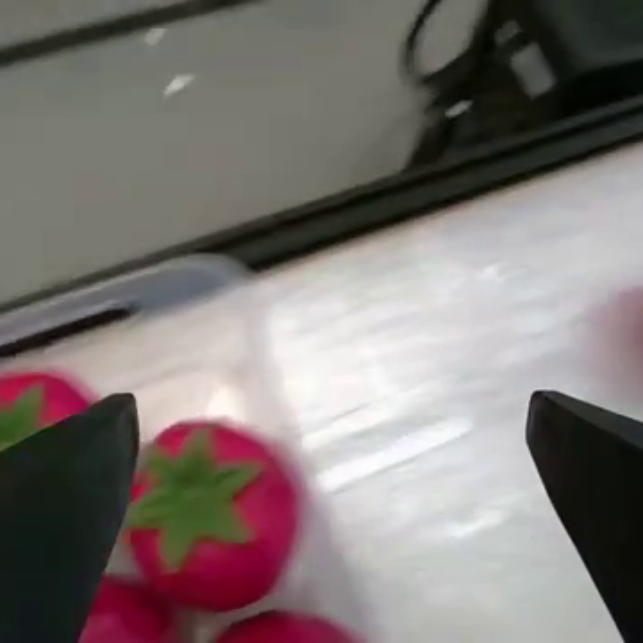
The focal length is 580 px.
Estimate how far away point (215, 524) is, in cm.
18.4
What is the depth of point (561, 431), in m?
0.096
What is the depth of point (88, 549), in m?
0.086
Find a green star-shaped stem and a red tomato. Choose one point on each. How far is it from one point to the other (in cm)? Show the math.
Green star-shaped stem: pixel (0, 425), depth ≈ 19.3 cm
Red tomato: pixel (215, 493), depth ≈ 18.8 cm
Difference in the image plane ≈ 7.5 cm
Depth difference = 19.3 − 18.8 = 0.5 cm
Straight-line distance = √(difference in the image plane² + depth difference²) = √(7.5² + 0.5²) = 7.5 cm
